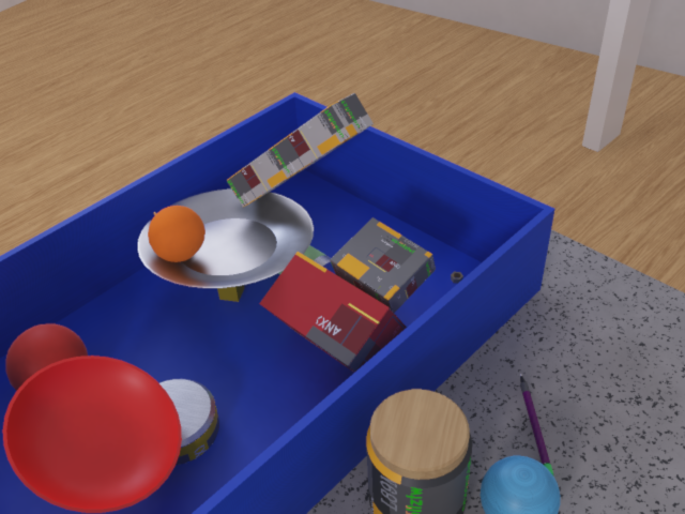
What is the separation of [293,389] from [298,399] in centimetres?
1.5

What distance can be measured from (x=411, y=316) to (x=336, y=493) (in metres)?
0.236

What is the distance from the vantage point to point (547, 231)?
2.695ft

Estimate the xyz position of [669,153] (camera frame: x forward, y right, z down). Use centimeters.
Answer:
(268.5, 114.8, -36.3)

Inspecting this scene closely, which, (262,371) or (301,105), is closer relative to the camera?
(262,371)

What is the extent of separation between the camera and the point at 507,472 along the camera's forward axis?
2.091 feet

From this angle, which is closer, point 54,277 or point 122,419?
point 122,419

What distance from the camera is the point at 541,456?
714mm

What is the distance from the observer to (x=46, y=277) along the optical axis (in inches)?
33.05

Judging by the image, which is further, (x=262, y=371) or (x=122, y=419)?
(x=262, y=371)

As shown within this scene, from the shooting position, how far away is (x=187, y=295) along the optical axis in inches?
35.57

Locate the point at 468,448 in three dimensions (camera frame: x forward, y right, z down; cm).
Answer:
(62.3, 10.3, 15.7)

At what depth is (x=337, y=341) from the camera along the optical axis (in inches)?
28.87

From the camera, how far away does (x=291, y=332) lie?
85.0 cm

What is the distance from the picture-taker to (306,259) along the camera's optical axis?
2.580 feet

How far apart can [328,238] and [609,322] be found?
0.352m

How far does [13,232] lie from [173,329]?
1911 millimetres
